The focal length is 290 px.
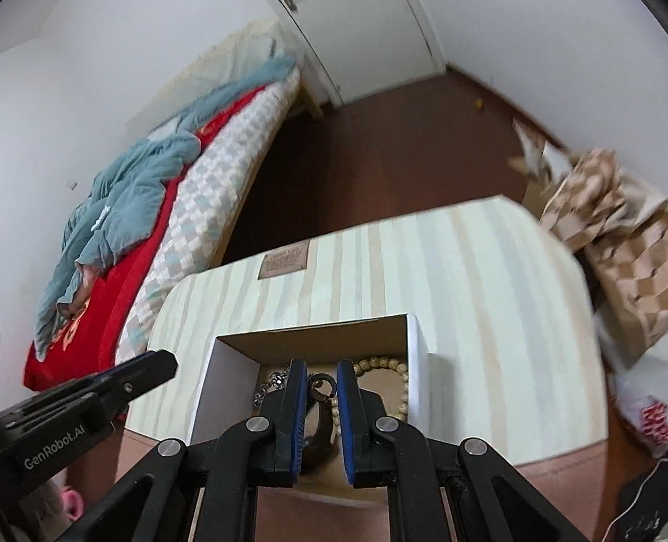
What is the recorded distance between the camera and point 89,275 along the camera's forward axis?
642mm

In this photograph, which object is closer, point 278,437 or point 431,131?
point 278,437

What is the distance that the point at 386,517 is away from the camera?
155mm

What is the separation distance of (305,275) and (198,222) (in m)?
0.390

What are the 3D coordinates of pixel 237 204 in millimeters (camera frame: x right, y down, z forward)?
(-246, -175, 701)

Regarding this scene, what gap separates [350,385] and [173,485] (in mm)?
66

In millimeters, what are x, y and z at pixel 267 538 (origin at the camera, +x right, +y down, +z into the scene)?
(-57, 237, 169)

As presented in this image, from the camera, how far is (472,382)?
0.644 feet

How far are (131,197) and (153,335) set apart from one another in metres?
0.460

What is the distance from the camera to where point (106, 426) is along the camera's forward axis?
7.5 centimetres

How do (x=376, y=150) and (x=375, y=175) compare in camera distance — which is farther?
(x=376, y=150)

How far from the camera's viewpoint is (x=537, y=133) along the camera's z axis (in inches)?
35.80

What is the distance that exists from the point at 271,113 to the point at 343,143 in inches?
22.13

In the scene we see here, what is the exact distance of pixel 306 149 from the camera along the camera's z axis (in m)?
1.692

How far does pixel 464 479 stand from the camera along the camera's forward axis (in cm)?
5.3

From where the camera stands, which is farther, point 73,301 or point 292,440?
point 73,301

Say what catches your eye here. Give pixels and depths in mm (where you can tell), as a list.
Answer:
- open white box (225, 389): 238 mm
- dark cord (319, 435)
- wooden bead bracelet (380, 365)
- silver ring (323, 384)
- striped table (488, 281): 238 mm
- silver chain (273, 384)

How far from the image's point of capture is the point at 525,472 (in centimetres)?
13.4
